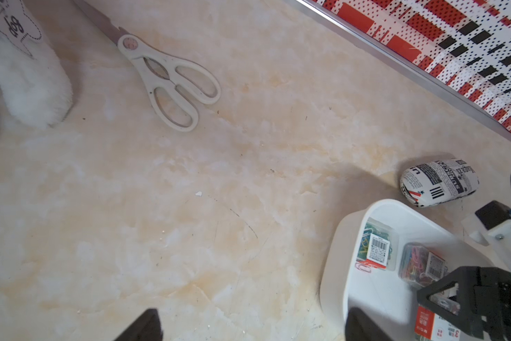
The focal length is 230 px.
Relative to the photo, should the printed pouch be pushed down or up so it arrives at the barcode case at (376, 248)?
down
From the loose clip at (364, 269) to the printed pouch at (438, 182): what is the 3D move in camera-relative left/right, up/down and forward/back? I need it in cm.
12.5 right; 11.3 up; 2.8 forward
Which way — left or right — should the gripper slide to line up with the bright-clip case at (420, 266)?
right
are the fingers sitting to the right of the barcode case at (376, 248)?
No.
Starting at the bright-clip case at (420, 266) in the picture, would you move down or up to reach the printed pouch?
up
